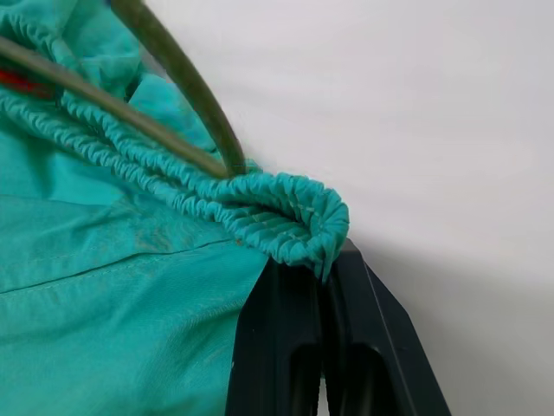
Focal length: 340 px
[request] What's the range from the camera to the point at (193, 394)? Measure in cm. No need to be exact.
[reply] Approximately 8 centimeters.
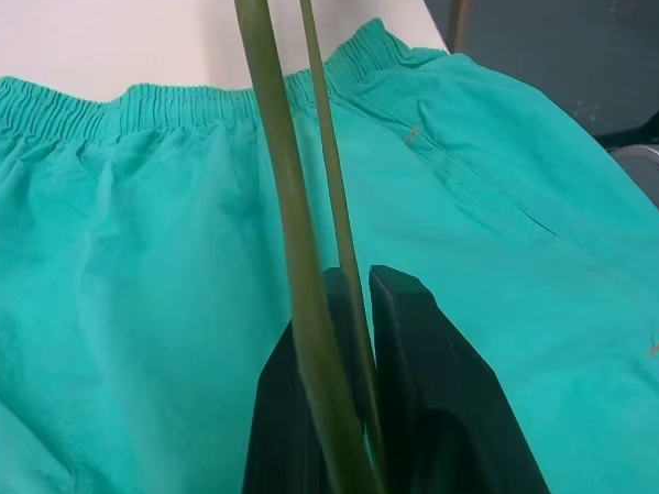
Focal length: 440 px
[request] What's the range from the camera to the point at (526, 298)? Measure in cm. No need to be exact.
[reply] Approximately 15 centimeters.
